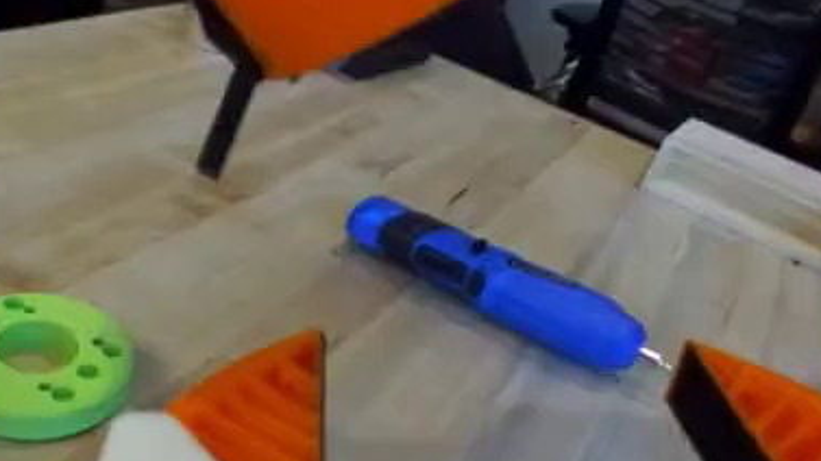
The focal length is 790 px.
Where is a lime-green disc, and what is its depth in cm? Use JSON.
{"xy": [31, 351], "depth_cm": 39.1}
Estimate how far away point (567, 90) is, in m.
1.874
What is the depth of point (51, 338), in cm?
39.3
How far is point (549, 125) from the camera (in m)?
0.869
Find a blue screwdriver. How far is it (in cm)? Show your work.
Location: (530, 301)
Edges: (494, 321), (525, 261)
Apparent size = √((525 − 494)² + (321 − 261)²) = 68 px
Actual size ≈ 4.3 cm
Distance = focal length × actual size / apparent size = 790 × 4.3 / 68 = 50.0 cm
